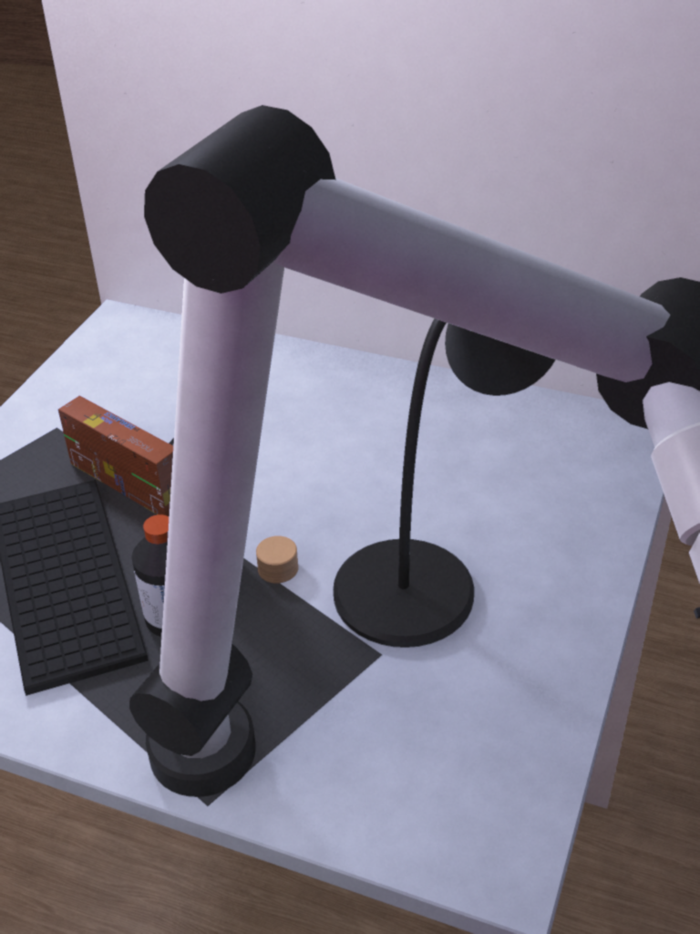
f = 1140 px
When you look at this photo, can you tell me which of the two, the point at (9,75) or the keyboard seen at (66,588), is positioned farther away from the camera that took it? Answer in JSON.
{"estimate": "point at (9,75)"}

When you look at this photo, can you tell me which of the two, the point at (342,184) or the point at (87,526), is positioned farther away from the camera that took it? Answer in JSON.
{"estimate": "point at (87,526)"}

The keyboard seen at (66,588) to the box seen at (118,453), how far (m)? Answer in JSON.
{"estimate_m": 0.18}

Quick one: depth of the cylinder seen at (277,559) (m)? Answer in JSON.
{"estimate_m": 1.29}

